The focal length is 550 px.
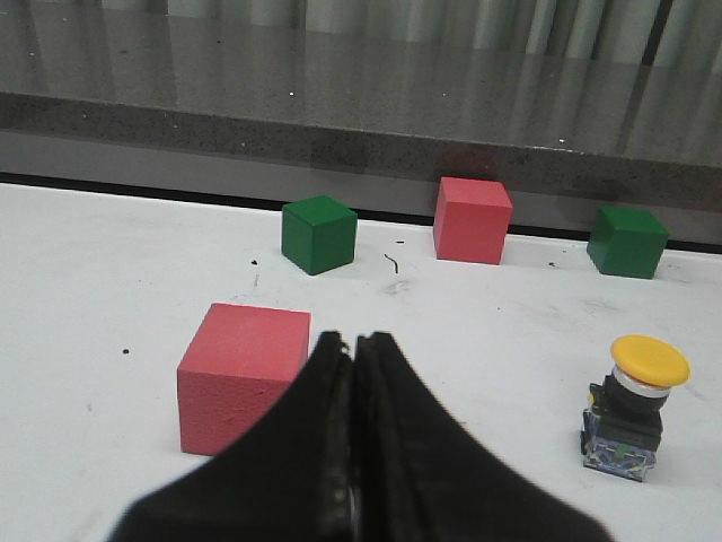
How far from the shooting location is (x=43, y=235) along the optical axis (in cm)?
49.7

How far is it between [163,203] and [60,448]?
12.44 inches

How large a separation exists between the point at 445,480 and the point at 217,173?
0.542m

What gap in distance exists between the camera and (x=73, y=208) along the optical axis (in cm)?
54.8

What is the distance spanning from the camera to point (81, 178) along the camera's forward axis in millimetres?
588

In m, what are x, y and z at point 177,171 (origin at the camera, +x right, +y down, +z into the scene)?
(-0.191, -0.078, 0.576)

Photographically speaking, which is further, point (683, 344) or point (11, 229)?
point (11, 229)

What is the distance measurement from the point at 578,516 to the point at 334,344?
61 millimetres

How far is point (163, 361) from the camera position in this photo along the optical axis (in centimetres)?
36.6

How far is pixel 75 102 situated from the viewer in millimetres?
545

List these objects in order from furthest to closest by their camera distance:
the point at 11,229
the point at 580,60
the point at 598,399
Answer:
the point at 580,60 → the point at 11,229 → the point at 598,399

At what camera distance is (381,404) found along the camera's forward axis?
3.57 inches

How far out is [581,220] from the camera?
1.874 feet

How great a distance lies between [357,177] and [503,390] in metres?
0.275

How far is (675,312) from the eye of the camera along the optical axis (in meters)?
0.477

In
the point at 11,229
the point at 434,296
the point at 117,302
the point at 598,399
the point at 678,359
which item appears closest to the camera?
the point at 678,359

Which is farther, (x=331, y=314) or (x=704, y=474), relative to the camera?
(x=331, y=314)

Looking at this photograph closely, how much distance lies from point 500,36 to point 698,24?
36.9 cm

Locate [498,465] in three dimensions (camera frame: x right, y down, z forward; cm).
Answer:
(1.7, 2.8, 7.2)

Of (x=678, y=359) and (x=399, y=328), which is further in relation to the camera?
(x=399, y=328)

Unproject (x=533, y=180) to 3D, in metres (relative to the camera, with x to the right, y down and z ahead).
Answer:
(0.170, -0.065, 0.552)

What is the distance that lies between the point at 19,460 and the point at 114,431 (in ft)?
0.152

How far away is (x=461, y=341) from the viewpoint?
16.29 inches
